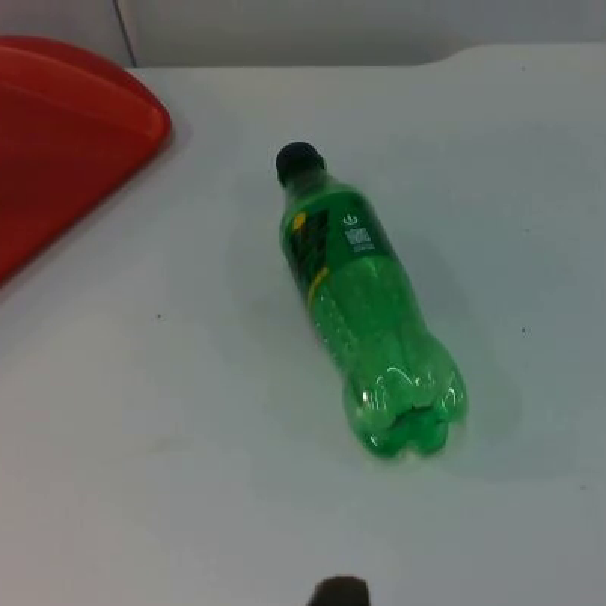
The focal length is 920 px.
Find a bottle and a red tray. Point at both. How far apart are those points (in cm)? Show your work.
Bottle: pixel (403, 380), depth: about 44.9 cm
Red tray: pixel (41, 124), depth: about 68.1 cm
Gap in the image plane: about 32.8 cm
Depth gap = 68.1 - 44.9 = 23.2 cm
Straight-line distance = sqrt(gap in the image plane^2 + depth gap^2) = sqrt(32.8^2 + 23.2^2) = 40.2 cm
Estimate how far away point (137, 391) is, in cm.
51.3
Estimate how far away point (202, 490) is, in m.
0.47
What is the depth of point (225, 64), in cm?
76.0
